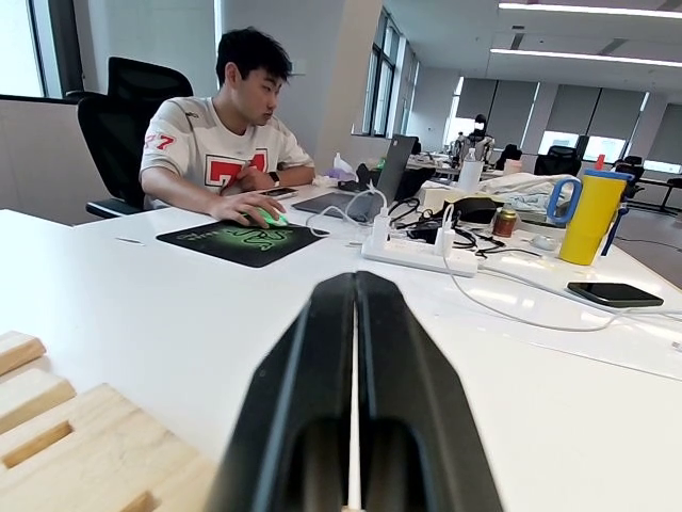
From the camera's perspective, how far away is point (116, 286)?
1.402ft

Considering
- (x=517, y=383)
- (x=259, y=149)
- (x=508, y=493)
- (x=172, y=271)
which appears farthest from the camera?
(x=259, y=149)

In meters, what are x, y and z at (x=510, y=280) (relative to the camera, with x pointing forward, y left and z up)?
(0.609, -0.306, -0.018)

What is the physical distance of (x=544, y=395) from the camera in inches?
12.44

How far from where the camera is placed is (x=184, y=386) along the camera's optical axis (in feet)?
0.906

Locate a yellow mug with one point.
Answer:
(585, 219)

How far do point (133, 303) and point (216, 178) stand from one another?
812 millimetres

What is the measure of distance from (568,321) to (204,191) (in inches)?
32.60

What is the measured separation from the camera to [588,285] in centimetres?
58.4

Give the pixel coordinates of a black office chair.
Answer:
[133, 107]

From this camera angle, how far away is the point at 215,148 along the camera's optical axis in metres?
1.079

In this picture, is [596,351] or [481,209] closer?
[596,351]

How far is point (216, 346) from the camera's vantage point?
0.332 meters

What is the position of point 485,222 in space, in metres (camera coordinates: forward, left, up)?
(1.038, -0.441, 0.154)

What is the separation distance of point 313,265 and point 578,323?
416 millimetres

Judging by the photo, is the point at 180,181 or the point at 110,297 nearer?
the point at 110,297

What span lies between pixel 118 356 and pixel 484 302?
1.552ft

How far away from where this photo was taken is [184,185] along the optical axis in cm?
85.4

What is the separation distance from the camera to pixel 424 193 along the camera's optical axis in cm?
122.3
